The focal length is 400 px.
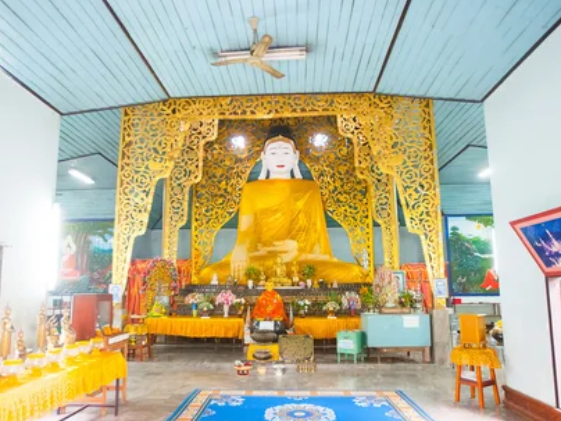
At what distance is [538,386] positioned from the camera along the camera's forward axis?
14.3 ft

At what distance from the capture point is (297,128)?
11250 mm

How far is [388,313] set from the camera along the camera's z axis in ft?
23.6

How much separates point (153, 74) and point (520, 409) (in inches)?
247

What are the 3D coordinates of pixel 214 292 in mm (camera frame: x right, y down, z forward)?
(-1584, 1966, 9285)

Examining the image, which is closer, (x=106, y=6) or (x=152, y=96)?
(x=106, y=6)

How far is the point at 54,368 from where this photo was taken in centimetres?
346

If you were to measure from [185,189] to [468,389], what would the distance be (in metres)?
6.63

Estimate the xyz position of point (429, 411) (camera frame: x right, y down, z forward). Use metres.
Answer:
(1.74, 2.37, 4.60)

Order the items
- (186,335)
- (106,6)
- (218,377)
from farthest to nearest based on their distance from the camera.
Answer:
(186,335) → (218,377) → (106,6)

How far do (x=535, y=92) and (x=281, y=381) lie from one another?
16.4ft

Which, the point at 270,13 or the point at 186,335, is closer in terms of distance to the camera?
the point at 270,13

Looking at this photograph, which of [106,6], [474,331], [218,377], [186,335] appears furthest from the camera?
[186,335]

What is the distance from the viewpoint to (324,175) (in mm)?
10712

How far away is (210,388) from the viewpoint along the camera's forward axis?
220 inches

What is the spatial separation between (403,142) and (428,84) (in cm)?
122

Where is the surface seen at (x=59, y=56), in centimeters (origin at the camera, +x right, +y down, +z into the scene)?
(-269, -186, 479)

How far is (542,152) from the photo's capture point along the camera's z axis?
172 inches

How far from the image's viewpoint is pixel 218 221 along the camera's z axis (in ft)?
35.5

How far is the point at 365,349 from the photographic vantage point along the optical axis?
771cm

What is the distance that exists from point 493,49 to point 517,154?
4.04 feet

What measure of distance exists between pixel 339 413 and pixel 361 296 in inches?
175

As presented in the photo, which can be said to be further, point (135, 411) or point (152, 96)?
point (152, 96)
